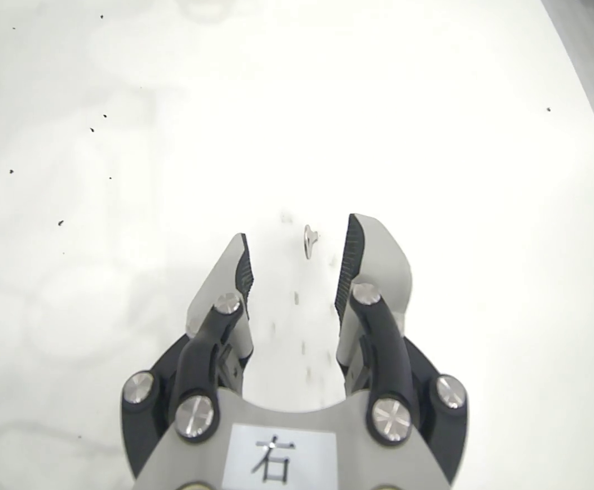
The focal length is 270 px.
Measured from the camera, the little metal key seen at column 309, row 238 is 170 mm away.
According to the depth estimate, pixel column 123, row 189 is 156 mm from the camera.
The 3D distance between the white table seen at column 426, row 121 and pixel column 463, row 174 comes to 48 mm.
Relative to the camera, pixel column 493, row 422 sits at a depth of 183 mm.
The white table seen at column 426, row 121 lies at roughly 197 mm from the camera.
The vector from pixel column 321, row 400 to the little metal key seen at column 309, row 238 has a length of 100 mm.
